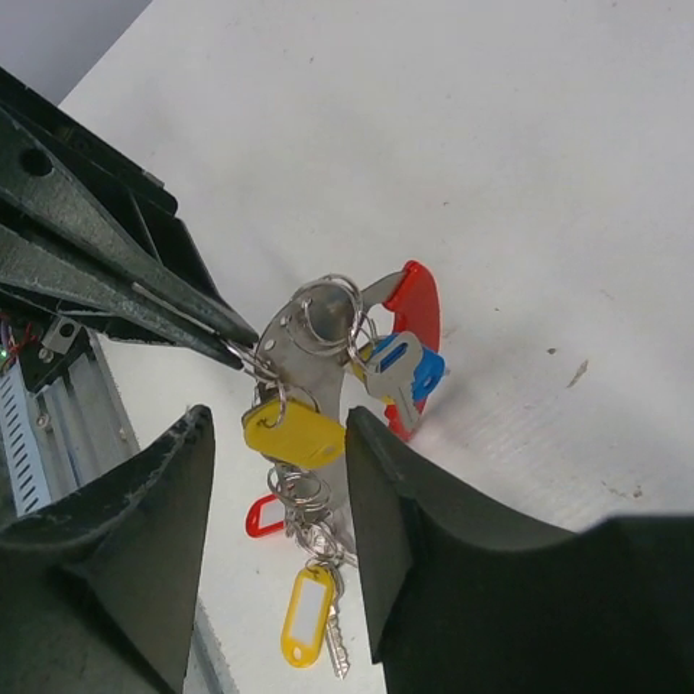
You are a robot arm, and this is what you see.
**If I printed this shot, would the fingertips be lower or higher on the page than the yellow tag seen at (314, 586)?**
higher

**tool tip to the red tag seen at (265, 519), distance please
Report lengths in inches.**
7.2 in

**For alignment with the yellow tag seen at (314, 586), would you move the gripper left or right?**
right

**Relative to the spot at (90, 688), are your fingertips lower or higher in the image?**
higher

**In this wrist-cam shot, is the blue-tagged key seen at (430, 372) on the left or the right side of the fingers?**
right

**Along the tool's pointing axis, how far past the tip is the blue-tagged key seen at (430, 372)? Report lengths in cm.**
4.5 cm

